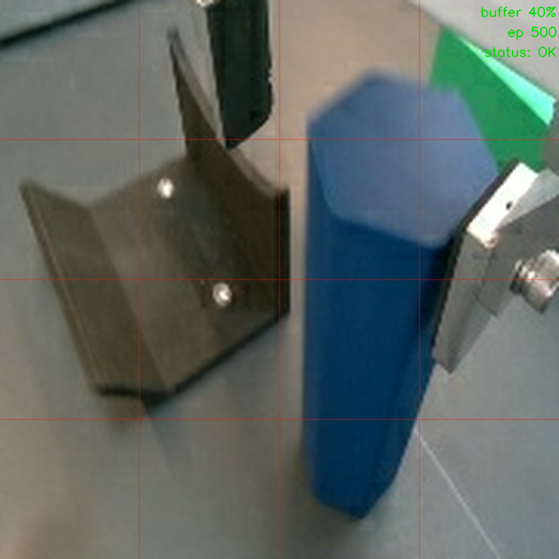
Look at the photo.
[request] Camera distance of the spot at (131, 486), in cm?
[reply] Approximately 23.6 cm.
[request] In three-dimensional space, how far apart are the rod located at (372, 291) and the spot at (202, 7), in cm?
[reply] Roughly 8.0 cm in a straight line.
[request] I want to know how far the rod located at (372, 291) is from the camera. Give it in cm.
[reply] 12.9 cm, roughly.
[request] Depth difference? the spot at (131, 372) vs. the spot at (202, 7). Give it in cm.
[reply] It's 9.5 cm deeper.
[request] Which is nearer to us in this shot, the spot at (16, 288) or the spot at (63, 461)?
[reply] The spot at (63, 461) is closer.
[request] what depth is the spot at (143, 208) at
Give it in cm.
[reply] About 31.2 cm.
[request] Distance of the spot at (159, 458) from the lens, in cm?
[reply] About 24.2 cm.
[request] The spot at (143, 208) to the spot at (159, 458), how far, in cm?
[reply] Around 12.5 cm, point to point.
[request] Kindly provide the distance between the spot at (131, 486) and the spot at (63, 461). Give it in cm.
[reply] About 3.7 cm, straight-line.
